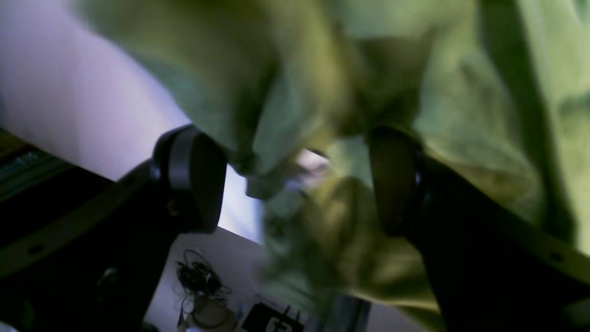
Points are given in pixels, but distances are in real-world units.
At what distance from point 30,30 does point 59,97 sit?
7.0 centimetres

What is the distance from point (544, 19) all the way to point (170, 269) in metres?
2.330

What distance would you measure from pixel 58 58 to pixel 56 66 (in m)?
0.013

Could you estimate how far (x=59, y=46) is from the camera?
0.804 ft

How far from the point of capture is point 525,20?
7.7 centimetres

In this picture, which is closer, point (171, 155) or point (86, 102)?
point (171, 155)

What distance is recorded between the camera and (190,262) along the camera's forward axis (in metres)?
1.808

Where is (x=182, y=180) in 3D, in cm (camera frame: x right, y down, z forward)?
(-3.3, 0.4, 7.4)

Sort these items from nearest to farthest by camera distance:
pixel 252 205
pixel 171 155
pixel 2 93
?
pixel 171 155, pixel 252 205, pixel 2 93

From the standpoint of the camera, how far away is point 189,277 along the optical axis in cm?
191.5

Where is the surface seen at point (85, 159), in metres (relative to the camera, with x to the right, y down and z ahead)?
(-0.280, -0.009, 0.334)

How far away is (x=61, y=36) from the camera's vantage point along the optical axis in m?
0.237

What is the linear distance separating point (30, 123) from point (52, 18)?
0.208 metres

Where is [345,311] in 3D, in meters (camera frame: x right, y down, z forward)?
(0.053, 0.156, 0.269)

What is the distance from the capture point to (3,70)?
31.7 cm

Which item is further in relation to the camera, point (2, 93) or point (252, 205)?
point (2, 93)

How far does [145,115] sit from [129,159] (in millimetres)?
81

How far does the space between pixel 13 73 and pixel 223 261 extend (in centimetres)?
151.4

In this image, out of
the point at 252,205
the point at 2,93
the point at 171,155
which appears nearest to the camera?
the point at 171,155

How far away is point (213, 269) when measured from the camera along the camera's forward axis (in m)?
1.728

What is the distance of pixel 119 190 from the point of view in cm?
6.6

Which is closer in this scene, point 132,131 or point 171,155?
point 171,155

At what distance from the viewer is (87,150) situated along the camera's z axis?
319 millimetres
